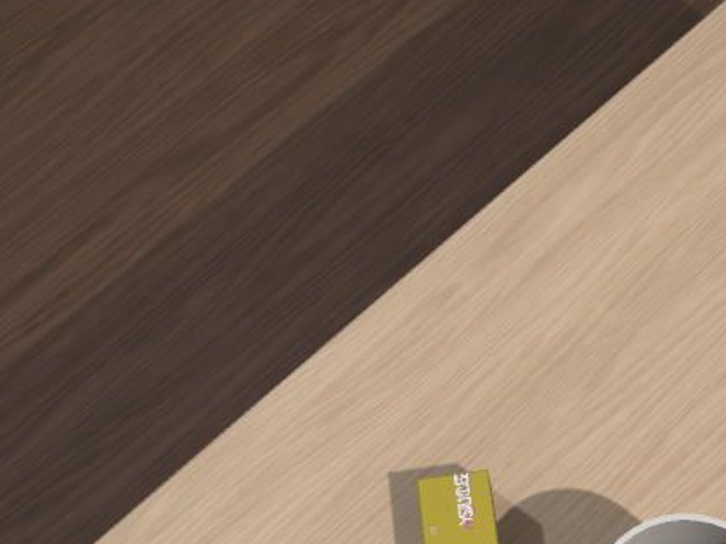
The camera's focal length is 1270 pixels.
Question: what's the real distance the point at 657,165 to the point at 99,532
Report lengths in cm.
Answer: around 109 cm

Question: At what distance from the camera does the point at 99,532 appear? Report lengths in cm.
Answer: around 163 cm

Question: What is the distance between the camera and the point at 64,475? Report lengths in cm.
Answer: around 167 cm

